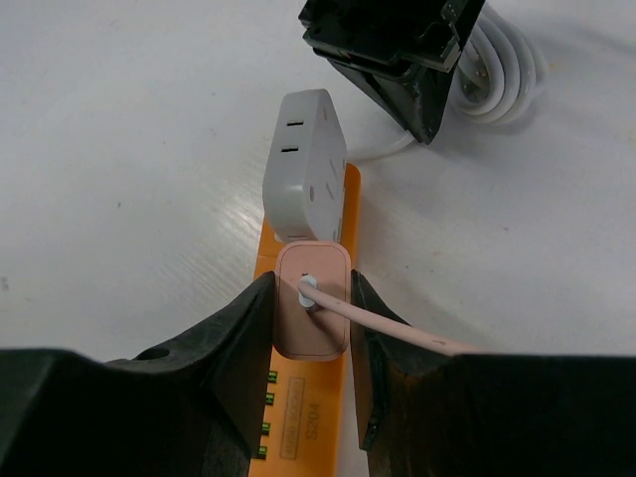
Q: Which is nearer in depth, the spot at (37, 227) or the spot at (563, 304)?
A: the spot at (563, 304)
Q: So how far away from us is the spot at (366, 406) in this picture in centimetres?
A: 3.1 cm
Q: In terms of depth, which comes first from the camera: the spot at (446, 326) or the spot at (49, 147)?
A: the spot at (446, 326)
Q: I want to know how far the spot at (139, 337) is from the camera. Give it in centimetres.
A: 21.0 cm
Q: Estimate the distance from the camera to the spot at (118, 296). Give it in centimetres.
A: 21.9 cm
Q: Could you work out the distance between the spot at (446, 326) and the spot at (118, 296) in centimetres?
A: 18.0 cm
